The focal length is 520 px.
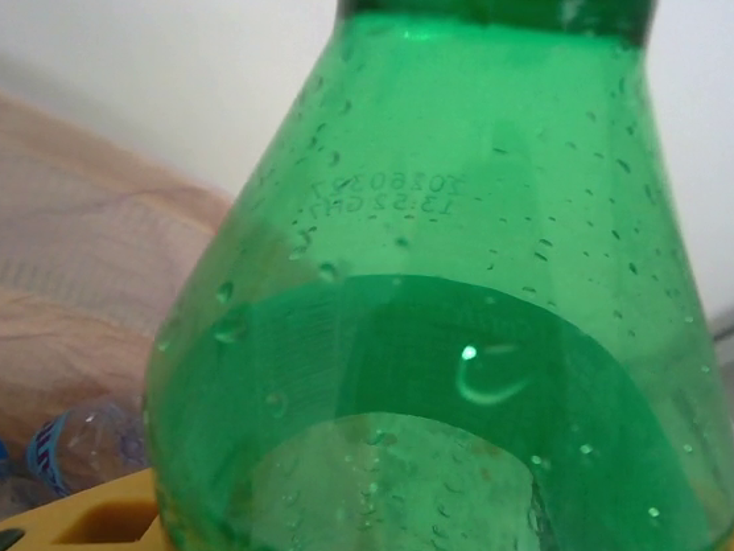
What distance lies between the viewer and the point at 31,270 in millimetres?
240

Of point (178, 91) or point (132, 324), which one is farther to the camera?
point (178, 91)

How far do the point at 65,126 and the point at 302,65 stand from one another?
226 mm

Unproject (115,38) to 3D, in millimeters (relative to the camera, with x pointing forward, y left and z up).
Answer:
(355, 171, 160)

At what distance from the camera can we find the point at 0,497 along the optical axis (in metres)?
0.27

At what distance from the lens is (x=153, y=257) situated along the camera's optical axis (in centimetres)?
24.1

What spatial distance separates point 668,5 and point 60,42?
44.7 centimetres

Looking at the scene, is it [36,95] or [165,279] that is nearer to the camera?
[165,279]

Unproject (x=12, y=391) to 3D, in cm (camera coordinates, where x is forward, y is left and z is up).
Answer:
(30.2, 20.4, -6.7)

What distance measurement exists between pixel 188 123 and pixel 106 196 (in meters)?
0.22

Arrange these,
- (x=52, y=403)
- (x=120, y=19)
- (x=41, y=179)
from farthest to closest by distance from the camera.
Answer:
(x=120, y=19), (x=52, y=403), (x=41, y=179)

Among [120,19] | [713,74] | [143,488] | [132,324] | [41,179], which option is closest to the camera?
[143,488]

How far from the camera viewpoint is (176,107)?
402mm

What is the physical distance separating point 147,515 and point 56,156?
0.18m

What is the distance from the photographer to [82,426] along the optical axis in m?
0.28

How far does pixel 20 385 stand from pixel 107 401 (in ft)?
0.15

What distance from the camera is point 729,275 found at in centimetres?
74.1

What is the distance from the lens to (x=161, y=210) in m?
0.23

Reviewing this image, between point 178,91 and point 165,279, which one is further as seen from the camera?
point 178,91

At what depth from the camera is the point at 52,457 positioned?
0.28 m

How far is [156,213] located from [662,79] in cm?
44.2

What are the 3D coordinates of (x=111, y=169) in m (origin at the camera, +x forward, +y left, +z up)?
(0.212, 0.103, 0.043)

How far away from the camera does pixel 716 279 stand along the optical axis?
74.5 centimetres
